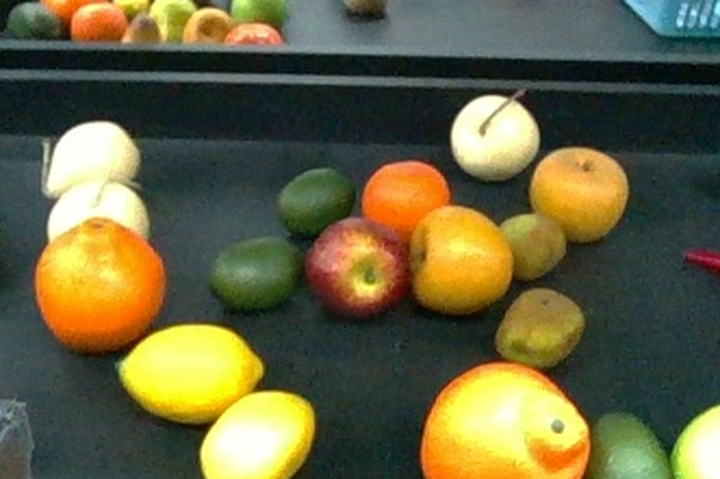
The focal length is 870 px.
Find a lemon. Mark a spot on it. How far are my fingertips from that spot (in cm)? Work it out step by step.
Where the fingertips would meet: at (371, 438), depth ≈ 10.0 cm
Lemon: at (261, 445), depth ≈ 53.7 cm
Ahead = object depth − fingertip depth = 53.7 − 10.0 = 43.7 cm
Right of the fingertips ≈ -3.4 cm
Down from the fingertips ≈ 10.2 cm
Distance = √(ahead² + right² + down²) = √(43.7² + (-3.4)² + 10.2²) = 45.0 cm
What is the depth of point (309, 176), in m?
0.832
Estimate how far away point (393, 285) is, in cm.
68.9
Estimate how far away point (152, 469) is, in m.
0.567
